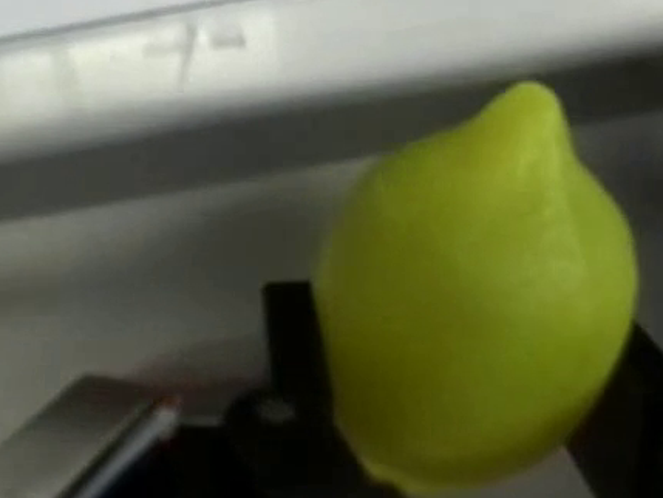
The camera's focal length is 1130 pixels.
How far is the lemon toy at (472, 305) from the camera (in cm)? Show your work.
Physical size ≈ 4.3 cm
Opposite edges: (389, 155), (552, 449)
Size in pixels = √((552 - 389)² + (449 - 155)²) = 336 px
Distance from the camera = focal length · physical size / size in pixels = 1130 · 4.3 / 336 = 14.5 cm
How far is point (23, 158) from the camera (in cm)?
15.0
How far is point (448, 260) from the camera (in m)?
0.136
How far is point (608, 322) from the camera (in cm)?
13.8
